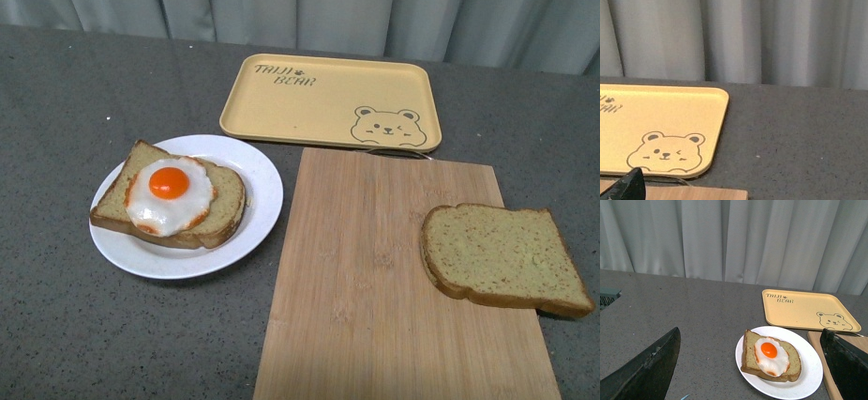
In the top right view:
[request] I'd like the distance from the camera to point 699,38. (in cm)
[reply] Roughly 72.6 cm.
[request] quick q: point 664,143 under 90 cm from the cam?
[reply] yes
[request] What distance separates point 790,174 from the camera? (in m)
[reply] Approximately 0.515 m.
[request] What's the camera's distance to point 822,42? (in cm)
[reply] The camera is 69.7 cm from point 822,42.
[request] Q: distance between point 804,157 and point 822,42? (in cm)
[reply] approx 25.1 cm
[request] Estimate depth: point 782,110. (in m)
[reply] It's roughly 0.662 m from the lens.
